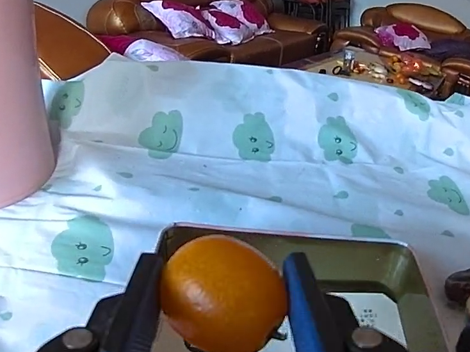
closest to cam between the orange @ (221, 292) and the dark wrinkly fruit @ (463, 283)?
orange

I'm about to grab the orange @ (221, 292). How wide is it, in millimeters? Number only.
36

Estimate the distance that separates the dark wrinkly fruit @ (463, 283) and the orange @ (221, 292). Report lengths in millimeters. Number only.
199

